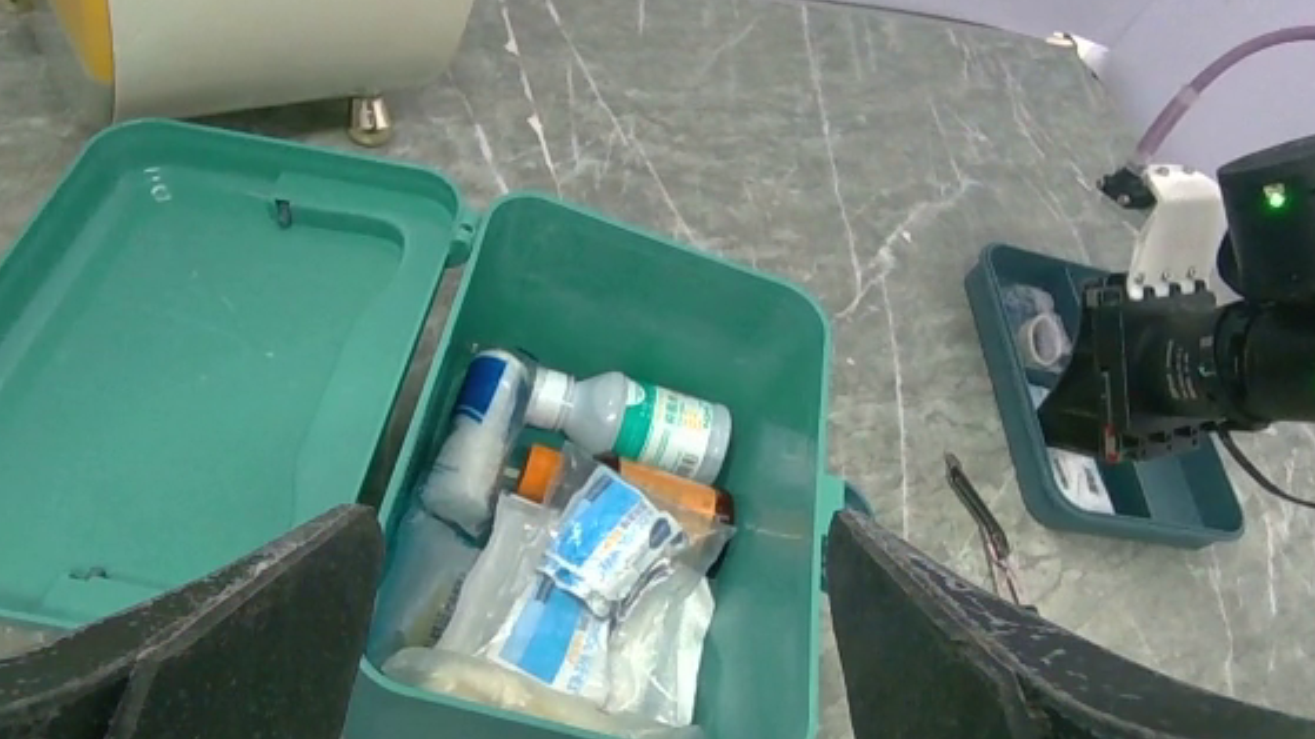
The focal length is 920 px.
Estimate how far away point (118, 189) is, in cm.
38.0
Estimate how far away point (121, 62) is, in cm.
37.0
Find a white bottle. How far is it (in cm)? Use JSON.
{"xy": [657, 427], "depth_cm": 44.4}
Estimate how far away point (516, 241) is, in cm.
40.1
